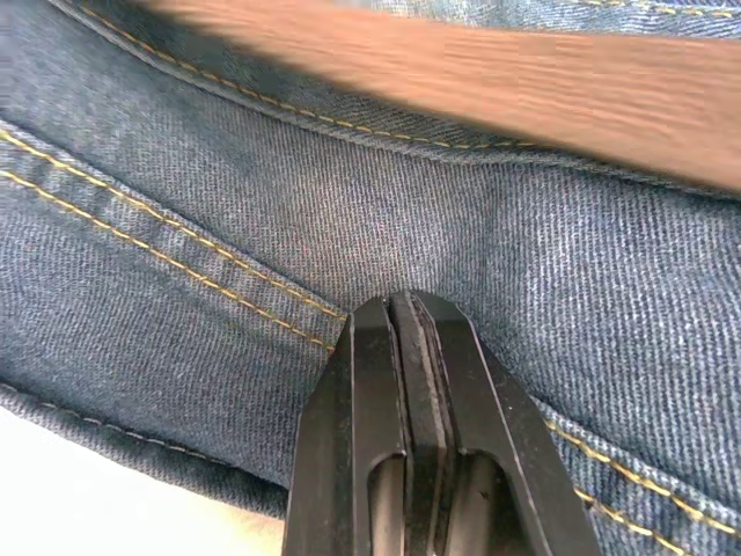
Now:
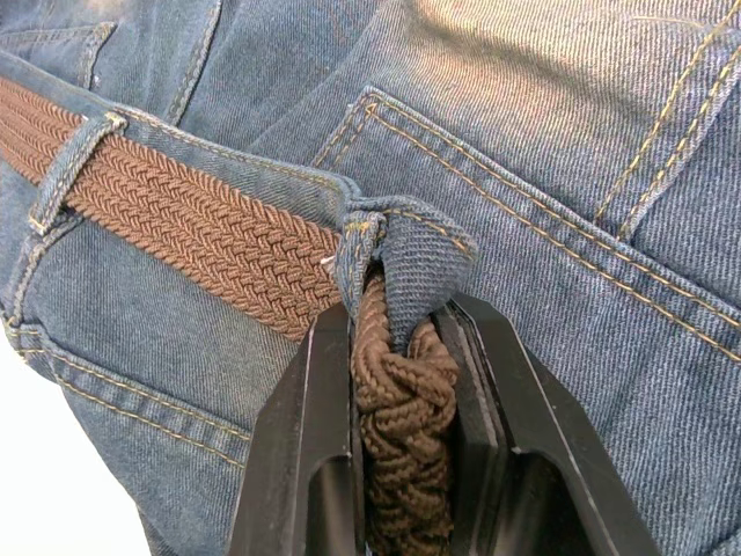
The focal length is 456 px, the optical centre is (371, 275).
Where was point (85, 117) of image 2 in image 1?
out of view
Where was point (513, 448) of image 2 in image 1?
on the gripper
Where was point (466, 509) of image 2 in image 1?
on the gripper
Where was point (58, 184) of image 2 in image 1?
out of view
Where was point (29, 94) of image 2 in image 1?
out of view
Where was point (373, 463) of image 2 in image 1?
on the gripper
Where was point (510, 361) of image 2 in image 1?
on the gripper
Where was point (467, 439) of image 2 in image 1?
on the gripper
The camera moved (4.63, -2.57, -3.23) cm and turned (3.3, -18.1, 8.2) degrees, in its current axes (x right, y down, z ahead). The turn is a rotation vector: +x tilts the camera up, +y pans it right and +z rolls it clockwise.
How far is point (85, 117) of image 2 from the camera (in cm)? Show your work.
In image 1: out of view, so can't triangulate
Depth ≈ 14.3 cm
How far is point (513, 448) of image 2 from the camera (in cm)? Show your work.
In image 1: it moves with the camera, so can't triangulate
Depth ≈ 5.6 cm
